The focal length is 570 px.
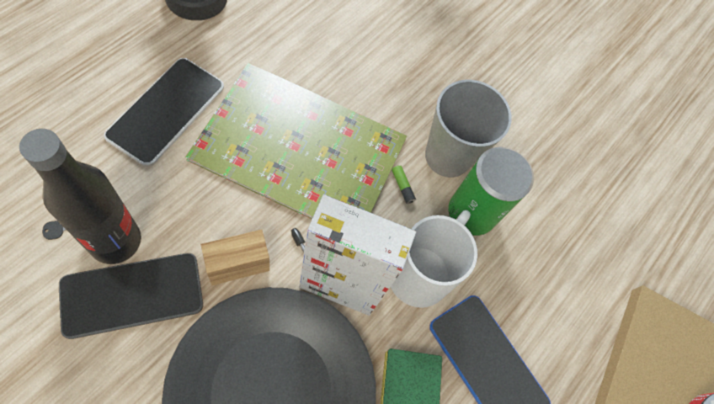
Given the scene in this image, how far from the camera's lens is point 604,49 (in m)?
0.88

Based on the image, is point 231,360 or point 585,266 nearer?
point 231,360

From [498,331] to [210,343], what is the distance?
33.2 centimetres

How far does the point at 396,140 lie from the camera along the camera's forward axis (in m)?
0.76

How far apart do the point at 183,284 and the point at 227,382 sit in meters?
0.12

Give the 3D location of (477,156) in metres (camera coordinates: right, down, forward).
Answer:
(0.145, -0.055, 0.683)

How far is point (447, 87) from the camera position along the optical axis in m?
0.67

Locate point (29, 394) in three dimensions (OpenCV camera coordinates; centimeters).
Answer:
(-33.9, 19.9, 59.2)

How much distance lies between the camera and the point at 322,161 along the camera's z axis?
0.73 m

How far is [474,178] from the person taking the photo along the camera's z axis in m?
0.64

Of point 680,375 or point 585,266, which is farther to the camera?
point 585,266

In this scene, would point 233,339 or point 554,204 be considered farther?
point 554,204

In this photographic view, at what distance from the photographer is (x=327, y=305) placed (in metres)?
0.65

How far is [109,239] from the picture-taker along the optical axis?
23.27 inches

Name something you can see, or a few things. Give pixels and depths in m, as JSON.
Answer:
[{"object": "can", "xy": [492, 189], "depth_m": 0.617}, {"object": "phone", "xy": [129, 295], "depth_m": 0.635}, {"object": "block", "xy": [236, 257], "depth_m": 0.621}, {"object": "plug", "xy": [298, 238], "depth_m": 0.683}]

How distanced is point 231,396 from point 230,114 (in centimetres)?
34.8

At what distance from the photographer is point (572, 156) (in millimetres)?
794

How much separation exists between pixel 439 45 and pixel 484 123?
17.9 cm
